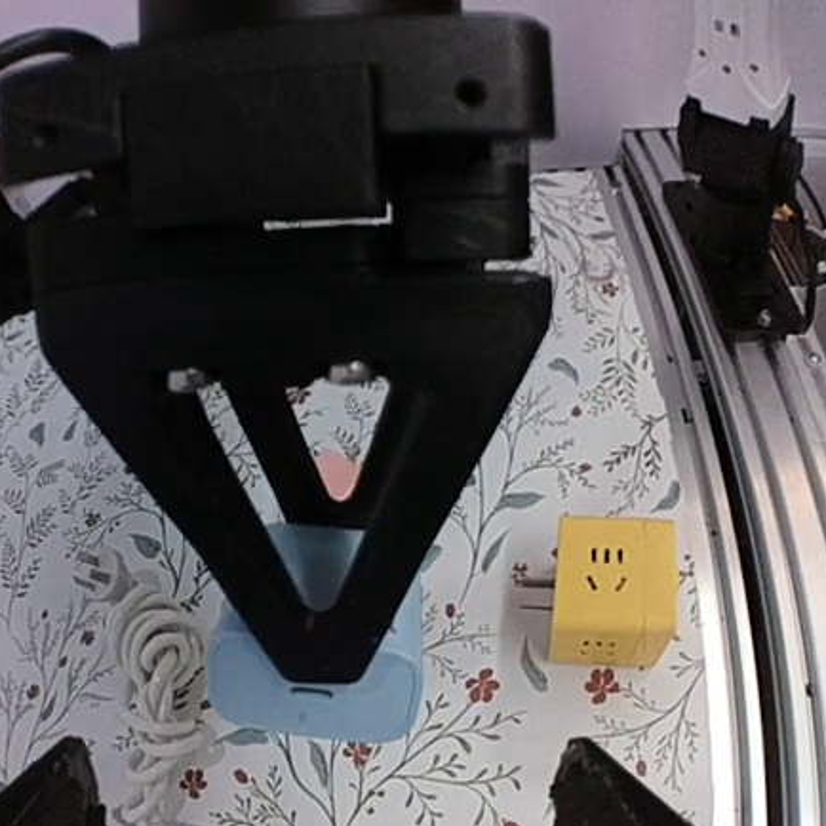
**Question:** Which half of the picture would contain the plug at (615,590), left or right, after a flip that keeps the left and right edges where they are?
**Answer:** right

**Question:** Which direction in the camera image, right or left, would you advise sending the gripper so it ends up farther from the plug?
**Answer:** left

